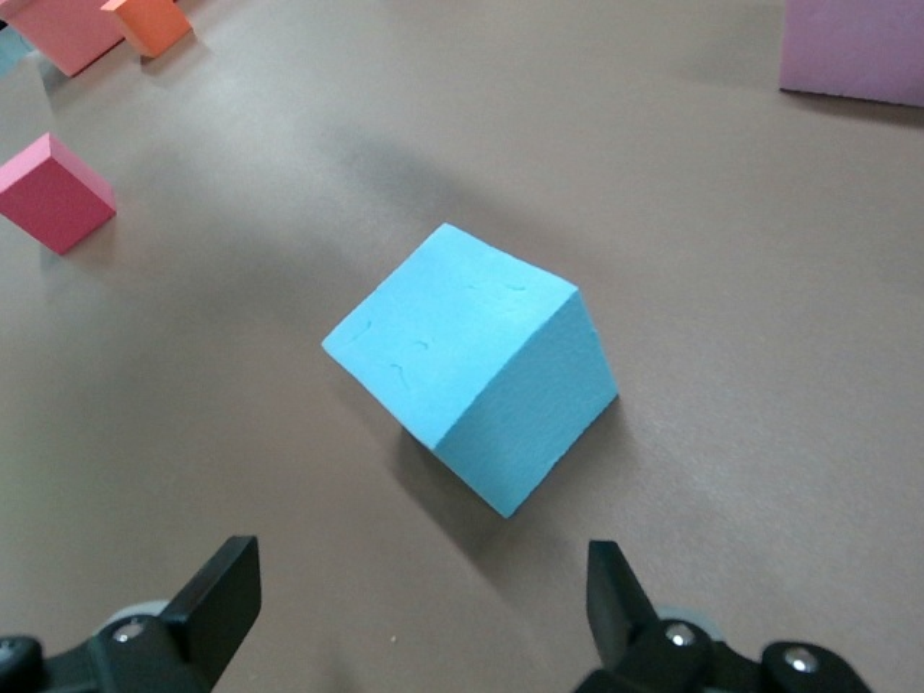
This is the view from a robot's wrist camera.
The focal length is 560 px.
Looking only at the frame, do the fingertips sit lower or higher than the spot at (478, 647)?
higher
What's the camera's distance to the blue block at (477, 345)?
156 mm
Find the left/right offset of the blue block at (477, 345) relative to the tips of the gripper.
right: 14 mm
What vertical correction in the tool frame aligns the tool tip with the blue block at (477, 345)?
up: 61 mm
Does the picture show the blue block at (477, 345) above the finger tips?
yes
